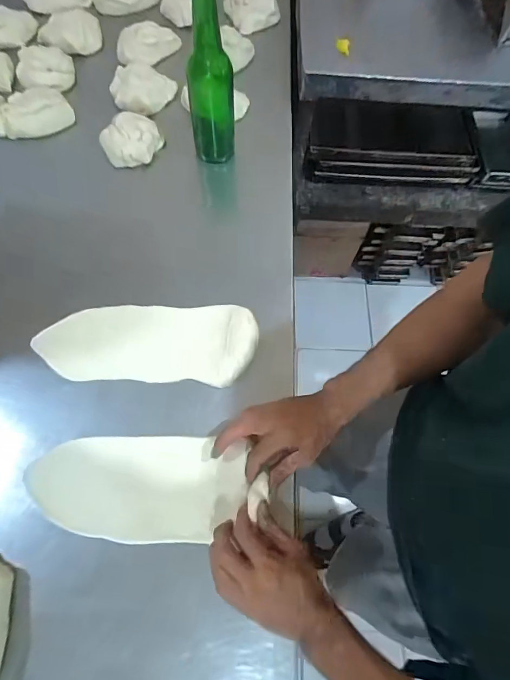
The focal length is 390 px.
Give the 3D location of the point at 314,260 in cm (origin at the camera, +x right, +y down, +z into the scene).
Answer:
(22.0, -29.4, 145.0)

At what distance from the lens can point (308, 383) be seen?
1.475 meters

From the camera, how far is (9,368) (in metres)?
0.577

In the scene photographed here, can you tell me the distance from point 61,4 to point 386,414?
102.2 cm

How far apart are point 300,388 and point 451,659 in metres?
1.022

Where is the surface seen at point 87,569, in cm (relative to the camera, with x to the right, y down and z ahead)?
(-20.4, 27.8, 47.5)

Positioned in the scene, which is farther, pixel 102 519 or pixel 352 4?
pixel 352 4

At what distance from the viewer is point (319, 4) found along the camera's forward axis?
882 millimetres

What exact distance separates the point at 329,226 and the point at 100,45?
77.8cm

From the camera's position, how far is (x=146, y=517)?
0.481 m

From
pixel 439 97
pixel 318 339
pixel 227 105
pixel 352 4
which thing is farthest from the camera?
pixel 318 339

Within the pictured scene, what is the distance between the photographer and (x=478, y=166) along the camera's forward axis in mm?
966

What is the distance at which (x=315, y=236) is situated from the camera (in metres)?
1.322

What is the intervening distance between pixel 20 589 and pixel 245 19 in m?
1.031

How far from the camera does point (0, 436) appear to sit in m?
0.544

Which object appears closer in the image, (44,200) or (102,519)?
(102,519)

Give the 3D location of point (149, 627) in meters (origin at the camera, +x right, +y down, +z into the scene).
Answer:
(-0.123, 0.335, 0.455)

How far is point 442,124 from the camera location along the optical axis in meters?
0.856

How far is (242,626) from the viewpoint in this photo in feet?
1.522

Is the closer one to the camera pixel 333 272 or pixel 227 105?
pixel 227 105

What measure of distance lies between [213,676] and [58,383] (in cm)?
42.5

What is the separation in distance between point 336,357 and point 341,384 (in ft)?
3.197

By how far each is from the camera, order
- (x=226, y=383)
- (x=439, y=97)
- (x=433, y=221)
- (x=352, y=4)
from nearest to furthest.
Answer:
(x=226, y=383) < (x=439, y=97) < (x=352, y=4) < (x=433, y=221)
